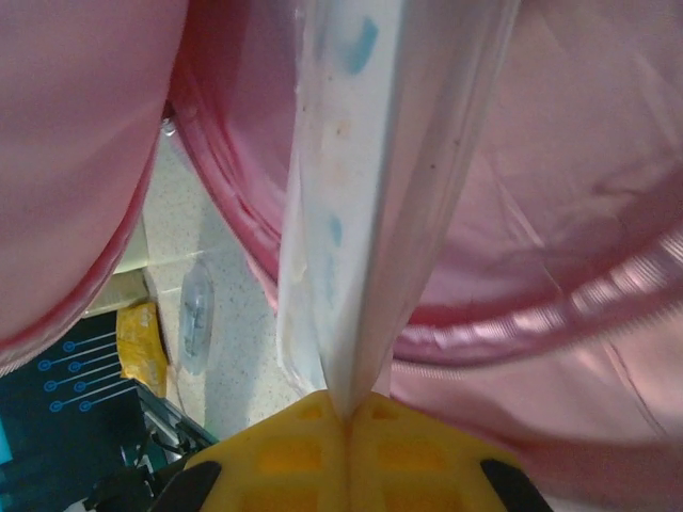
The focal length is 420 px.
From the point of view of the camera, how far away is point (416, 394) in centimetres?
16.7

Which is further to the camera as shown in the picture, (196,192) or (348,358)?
(196,192)

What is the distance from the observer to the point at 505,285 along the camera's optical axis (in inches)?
5.11

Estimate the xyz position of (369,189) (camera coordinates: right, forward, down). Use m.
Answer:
(0.005, 0.083, -0.014)

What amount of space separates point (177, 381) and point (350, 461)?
1.915ft

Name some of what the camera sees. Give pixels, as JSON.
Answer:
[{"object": "clear plastic packet", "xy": [347, 213]}]

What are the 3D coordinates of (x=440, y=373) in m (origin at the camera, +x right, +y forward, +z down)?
(0.036, 0.154, 0.042)

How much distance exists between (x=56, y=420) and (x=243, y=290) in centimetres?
55.8

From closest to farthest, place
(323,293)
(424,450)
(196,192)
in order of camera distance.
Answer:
(424,450) → (323,293) → (196,192)

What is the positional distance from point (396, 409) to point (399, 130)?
0.054 m

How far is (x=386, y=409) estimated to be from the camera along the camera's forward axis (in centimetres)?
8.1

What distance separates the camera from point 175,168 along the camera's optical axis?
42.7 cm

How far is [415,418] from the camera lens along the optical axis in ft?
0.252

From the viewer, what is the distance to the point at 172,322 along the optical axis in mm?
539

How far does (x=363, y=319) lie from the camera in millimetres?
87

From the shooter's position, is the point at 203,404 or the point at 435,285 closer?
the point at 435,285

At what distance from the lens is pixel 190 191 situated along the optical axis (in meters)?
0.413

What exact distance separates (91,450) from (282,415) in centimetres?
84.1
